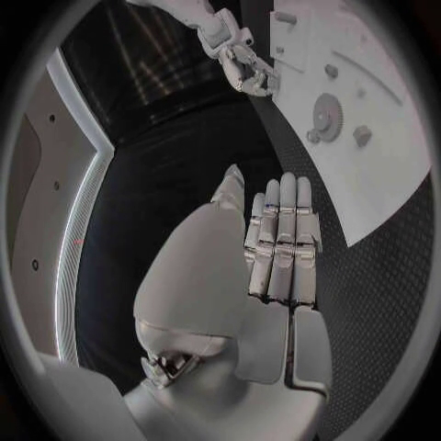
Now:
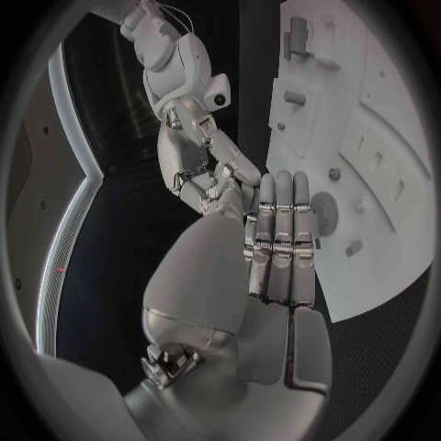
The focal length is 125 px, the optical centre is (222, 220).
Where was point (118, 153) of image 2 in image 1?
[126, 124]
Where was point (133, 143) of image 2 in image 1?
[140, 112]
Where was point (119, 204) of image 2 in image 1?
[131, 170]
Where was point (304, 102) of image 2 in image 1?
[296, 21]
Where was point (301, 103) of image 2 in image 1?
[293, 22]
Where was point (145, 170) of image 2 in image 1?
[154, 135]
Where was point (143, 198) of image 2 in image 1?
[154, 160]
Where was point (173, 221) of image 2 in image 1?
[183, 176]
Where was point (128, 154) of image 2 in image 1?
[136, 123]
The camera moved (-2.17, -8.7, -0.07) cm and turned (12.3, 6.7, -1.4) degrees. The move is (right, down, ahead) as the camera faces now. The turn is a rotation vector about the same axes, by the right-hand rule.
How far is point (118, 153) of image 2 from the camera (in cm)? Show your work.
Same point in image 1: (126, 124)
Lens distortion: too large to triangulate
Depth ≈ 119.5 cm
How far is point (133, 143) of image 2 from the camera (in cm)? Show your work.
Same point in image 1: (140, 112)
Lens distortion: too large to triangulate
Depth ≈ 120.7 cm
